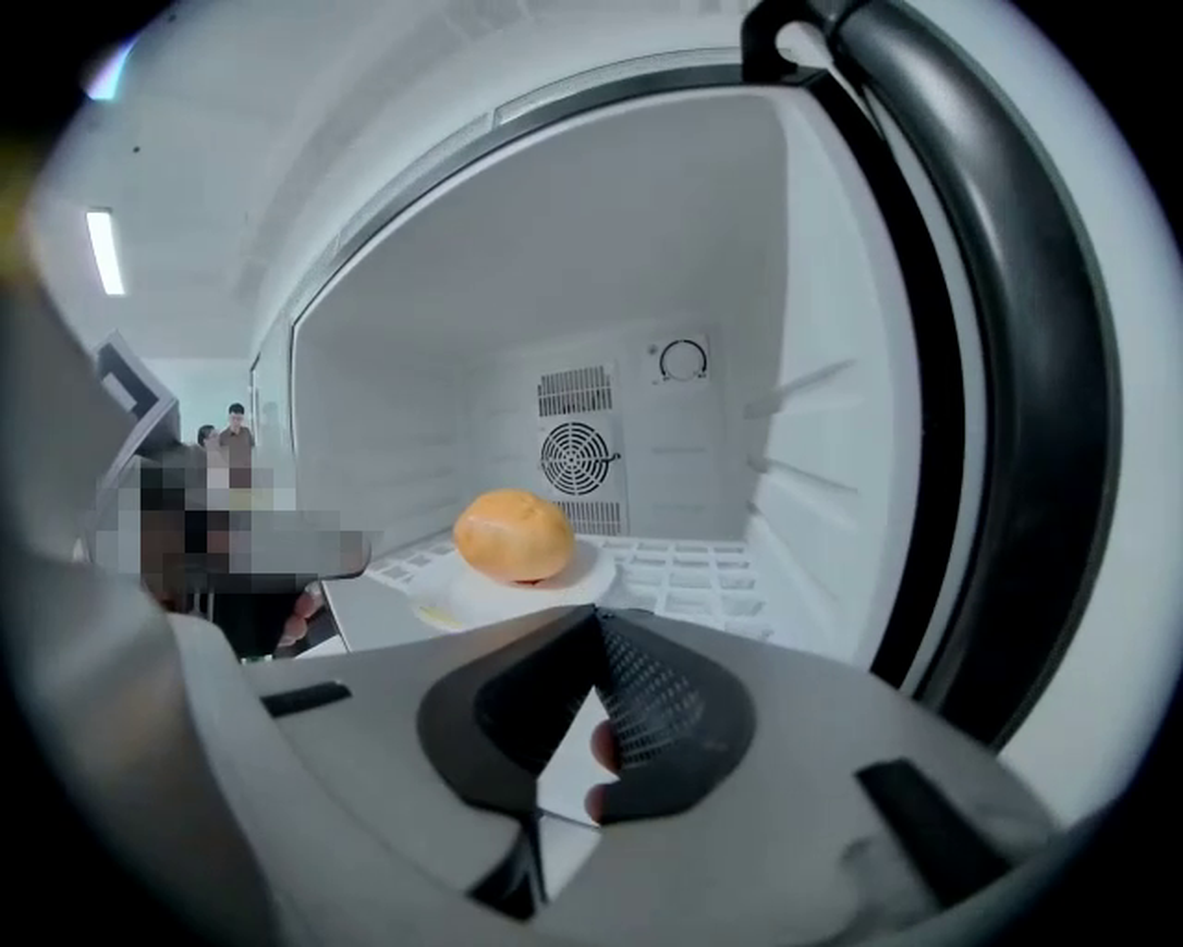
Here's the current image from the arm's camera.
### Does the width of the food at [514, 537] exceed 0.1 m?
No

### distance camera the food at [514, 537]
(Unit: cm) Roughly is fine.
Roughly 17 cm

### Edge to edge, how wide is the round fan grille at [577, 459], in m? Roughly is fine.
Roughly 0.08 m

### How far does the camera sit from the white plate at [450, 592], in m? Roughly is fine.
Roughly 0.18 m

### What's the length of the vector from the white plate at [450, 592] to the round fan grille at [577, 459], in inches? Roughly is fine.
Roughly 7 in

